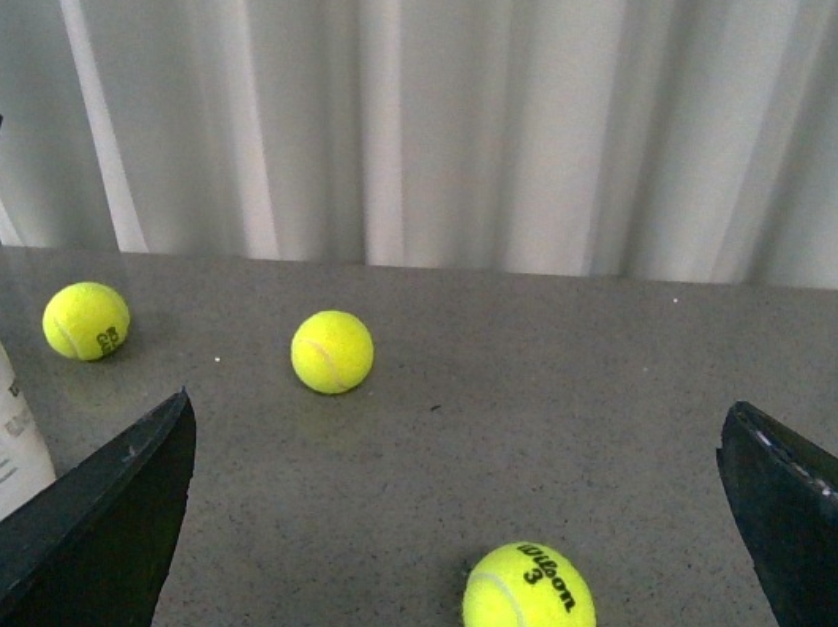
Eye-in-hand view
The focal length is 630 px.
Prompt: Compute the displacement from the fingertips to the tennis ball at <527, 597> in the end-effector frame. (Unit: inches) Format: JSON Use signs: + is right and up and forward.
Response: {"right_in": 2.2, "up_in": -8.7, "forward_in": 4.4}

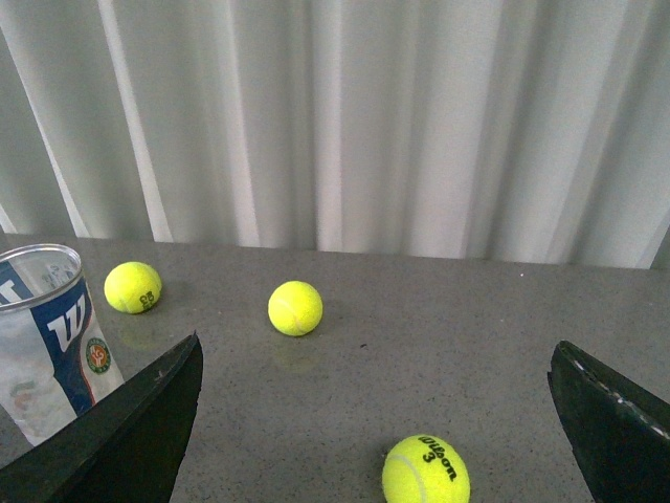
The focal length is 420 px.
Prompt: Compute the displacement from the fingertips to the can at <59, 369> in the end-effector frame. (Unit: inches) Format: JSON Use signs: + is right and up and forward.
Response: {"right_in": -7.6, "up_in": -5.3, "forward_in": 4.9}

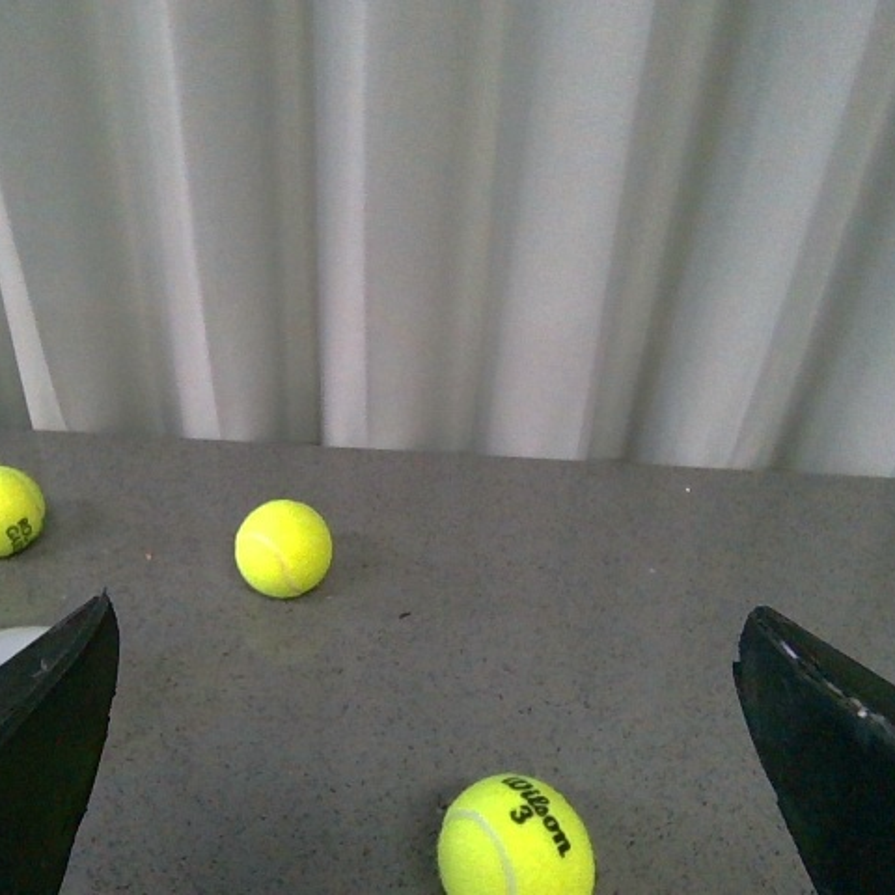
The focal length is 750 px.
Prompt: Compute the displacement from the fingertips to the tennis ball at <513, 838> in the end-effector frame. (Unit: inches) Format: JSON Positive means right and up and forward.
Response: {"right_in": 2.3, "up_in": -8.8, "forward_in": 4.4}

